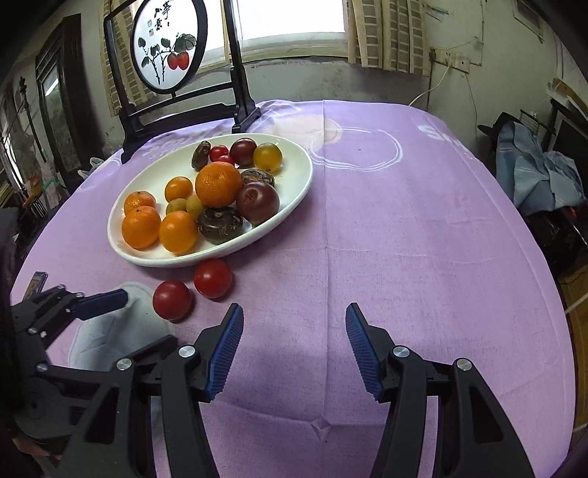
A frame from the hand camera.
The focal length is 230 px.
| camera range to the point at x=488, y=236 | 7.0 inches |
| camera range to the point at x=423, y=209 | 8.2 inches |
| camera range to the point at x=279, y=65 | 30.0 inches |
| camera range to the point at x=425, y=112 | 16.4 inches |
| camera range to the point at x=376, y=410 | 4.1 inches |
